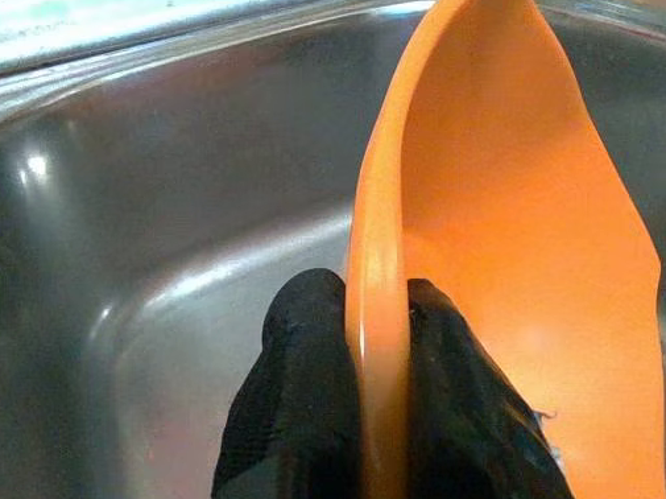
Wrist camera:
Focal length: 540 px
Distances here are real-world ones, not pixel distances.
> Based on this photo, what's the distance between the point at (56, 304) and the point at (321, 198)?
181 millimetres
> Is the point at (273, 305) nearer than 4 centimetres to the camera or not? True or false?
false
